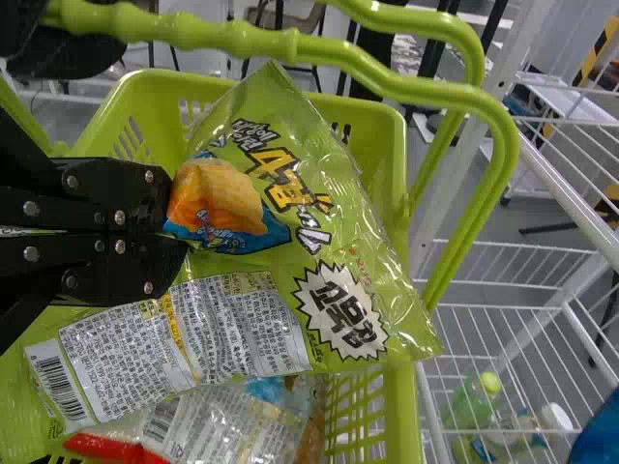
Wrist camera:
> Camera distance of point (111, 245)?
Around 12.4 centimeters
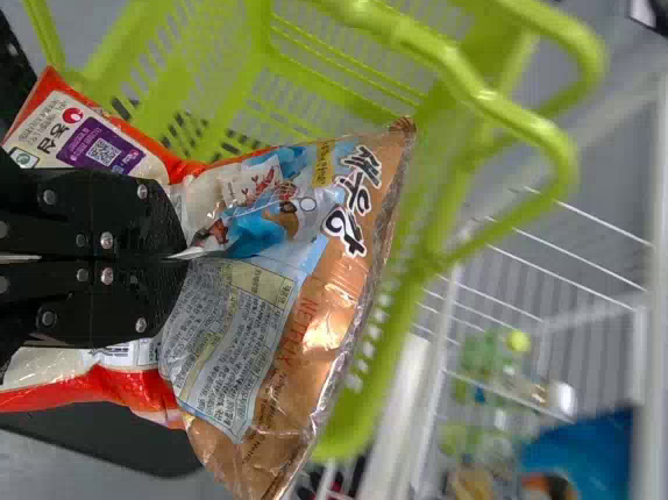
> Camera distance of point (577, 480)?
Around 34.0 centimeters
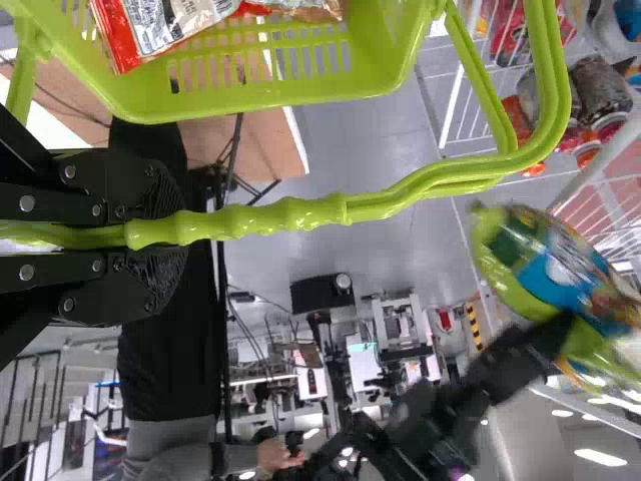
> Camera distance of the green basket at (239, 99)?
Around 35.8 centimeters
